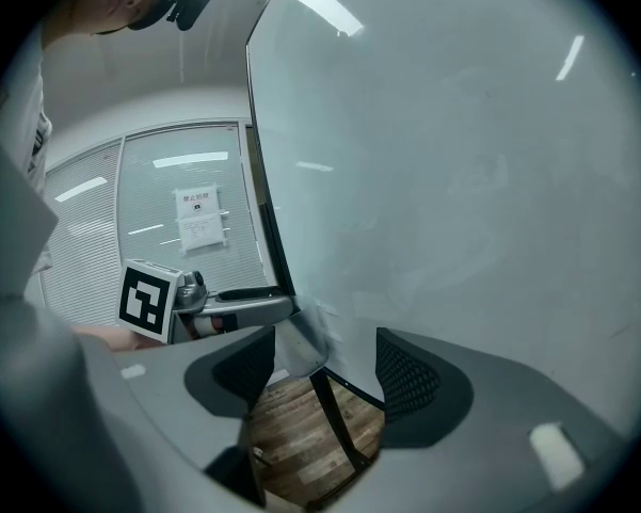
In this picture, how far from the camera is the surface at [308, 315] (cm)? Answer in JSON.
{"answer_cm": 20.6}
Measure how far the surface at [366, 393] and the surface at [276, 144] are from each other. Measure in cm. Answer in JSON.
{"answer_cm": 38.3}
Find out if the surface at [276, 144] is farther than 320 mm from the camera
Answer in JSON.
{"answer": false}
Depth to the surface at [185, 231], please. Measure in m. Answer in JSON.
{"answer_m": 0.954}
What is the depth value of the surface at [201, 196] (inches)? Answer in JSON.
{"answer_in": 40.0}
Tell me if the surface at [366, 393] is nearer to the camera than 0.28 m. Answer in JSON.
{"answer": true}
